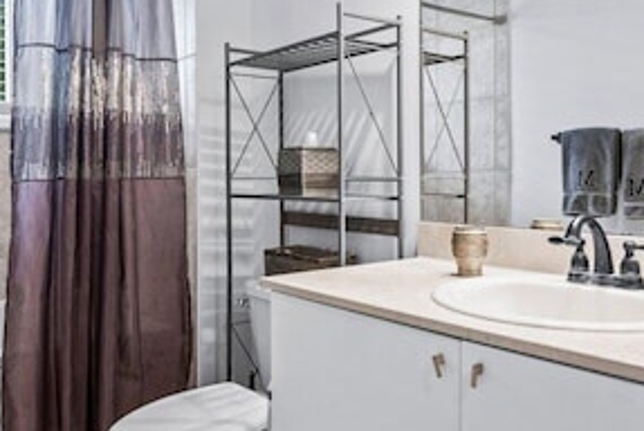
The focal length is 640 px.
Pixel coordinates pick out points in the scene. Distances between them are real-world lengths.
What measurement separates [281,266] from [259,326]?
218 mm

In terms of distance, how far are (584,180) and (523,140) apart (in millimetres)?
188

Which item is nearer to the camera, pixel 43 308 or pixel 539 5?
pixel 539 5

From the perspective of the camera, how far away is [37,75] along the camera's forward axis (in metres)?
1.92

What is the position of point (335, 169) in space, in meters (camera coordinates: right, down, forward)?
(0.04, -0.15, 2.05)

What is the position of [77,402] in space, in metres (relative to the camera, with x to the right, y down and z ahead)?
(-0.81, 0.61, 2.13)

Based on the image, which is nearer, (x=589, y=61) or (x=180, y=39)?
(x=589, y=61)

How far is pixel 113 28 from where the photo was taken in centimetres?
205

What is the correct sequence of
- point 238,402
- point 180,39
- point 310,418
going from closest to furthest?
point 310,418
point 238,402
point 180,39

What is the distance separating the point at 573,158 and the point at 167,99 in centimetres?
130

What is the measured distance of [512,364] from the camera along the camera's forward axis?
1.00 m

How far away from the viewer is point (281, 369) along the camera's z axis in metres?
1.44

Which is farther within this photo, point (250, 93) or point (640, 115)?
point (250, 93)

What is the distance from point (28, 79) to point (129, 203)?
19.5 inches

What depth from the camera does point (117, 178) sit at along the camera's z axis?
6.83 ft

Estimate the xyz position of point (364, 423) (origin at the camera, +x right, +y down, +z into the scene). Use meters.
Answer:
(0.08, 0.39, 1.24)

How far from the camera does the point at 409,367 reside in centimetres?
116

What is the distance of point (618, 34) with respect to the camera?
4.76ft

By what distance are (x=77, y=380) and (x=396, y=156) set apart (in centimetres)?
127

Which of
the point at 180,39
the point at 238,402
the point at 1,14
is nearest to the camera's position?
the point at 238,402

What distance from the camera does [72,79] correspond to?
1.98 m

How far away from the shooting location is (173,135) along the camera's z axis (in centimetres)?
218

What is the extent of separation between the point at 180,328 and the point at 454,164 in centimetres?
110
